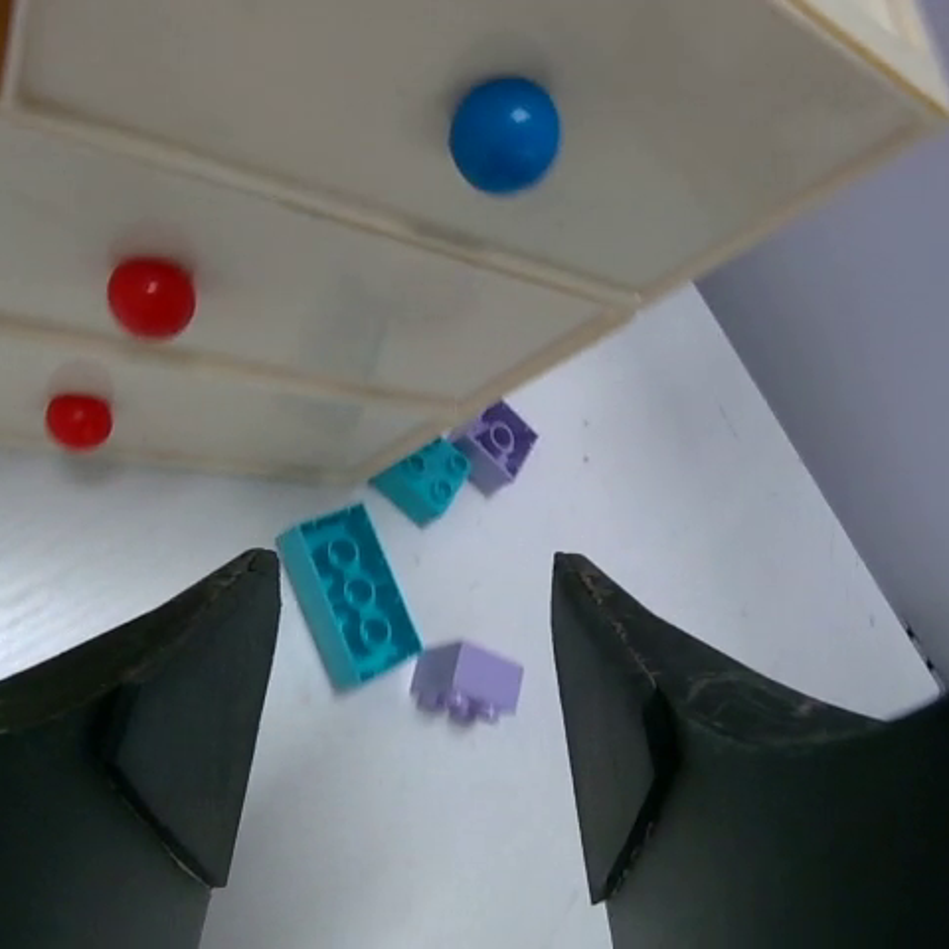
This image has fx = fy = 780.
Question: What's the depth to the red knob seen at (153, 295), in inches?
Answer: The red knob seen at (153, 295) sits about 6.5 inches away.

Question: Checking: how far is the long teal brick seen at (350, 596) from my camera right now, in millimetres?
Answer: Close to 298 millimetres.

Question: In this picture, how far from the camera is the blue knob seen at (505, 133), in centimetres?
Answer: Roughly 12.4 centimetres from the viewpoint.

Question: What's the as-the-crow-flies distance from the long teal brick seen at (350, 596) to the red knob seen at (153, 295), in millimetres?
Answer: I get 159 millimetres.

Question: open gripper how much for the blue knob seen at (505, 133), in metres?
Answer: The blue knob seen at (505, 133): about 0.018 metres.

